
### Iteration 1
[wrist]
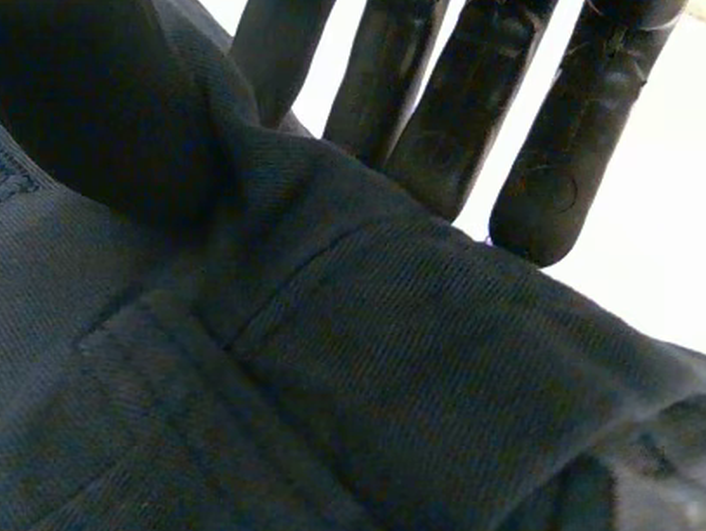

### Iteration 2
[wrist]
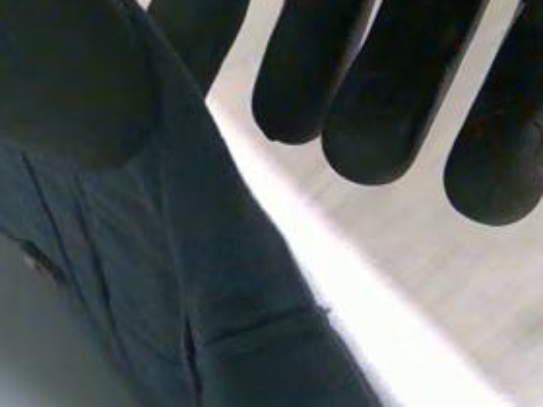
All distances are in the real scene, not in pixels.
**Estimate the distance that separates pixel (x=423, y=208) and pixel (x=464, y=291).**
About 7.4 centimeters apart.

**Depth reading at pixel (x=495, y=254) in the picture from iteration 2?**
60.2 centimeters from the camera.

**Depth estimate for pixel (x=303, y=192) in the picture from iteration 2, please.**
That's 68.2 centimeters.

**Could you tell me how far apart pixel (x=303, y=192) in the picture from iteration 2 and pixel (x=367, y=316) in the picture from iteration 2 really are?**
That's roughly 14.2 centimeters.

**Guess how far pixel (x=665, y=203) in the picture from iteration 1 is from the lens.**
Pixel (x=665, y=203) in the picture from iteration 1 sits about 40.7 centimeters away.

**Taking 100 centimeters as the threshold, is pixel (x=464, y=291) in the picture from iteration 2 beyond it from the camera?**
no

